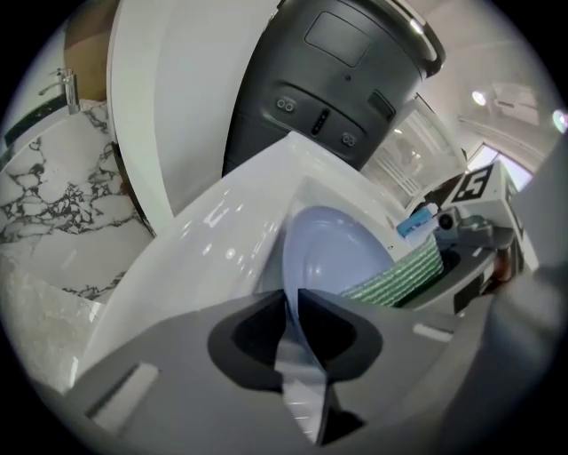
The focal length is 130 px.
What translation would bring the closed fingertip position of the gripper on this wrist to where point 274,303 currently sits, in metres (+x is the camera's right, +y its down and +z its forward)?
(-0.016, 0.002, -0.023)

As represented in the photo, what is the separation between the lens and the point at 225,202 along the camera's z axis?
0.311 ft

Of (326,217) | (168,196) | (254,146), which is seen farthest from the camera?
(254,146)

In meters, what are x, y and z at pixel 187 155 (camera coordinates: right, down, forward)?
(-0.228, -0.163, 0.246)

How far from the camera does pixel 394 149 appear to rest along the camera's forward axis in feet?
1.696

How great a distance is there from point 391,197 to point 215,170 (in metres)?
0.888

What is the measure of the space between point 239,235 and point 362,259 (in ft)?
0.617

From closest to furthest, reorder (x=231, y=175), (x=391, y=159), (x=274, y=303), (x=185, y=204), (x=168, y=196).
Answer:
(x=274, y=303) → (x=231, y=175) → (x=168, y=196) → (x=185, y=204) → (x=391, y=159)

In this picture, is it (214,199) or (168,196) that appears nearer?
(214,199)

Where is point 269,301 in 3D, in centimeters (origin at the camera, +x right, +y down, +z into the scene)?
(-1.2, 5.3, 8.5)

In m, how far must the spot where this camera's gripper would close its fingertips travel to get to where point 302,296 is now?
0.013

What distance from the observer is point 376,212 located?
0.275m

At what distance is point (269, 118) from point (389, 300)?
473 millimetres

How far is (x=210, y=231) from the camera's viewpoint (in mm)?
86

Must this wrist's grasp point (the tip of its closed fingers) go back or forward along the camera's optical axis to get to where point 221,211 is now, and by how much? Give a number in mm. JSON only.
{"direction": "back", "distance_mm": 20}

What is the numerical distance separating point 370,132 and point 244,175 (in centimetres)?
47.9

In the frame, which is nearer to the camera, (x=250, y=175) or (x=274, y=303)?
(x=274, y=303)

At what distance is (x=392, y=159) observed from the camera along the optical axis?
0.553 meters

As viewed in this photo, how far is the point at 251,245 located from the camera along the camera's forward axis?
0.097m

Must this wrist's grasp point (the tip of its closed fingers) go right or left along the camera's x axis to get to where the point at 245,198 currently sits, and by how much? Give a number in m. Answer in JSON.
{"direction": "left", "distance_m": 0.043}

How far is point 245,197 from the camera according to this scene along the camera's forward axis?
11.0 cm

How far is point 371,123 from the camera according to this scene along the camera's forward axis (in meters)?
0.329

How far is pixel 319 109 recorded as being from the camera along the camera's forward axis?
0.311m

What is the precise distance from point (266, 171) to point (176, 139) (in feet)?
0.749

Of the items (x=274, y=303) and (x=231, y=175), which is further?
(x=231, y=175)

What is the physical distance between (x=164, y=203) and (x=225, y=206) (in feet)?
1.036

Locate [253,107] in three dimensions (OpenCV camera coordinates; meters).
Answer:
(-0.098, -0.349, 0.314)
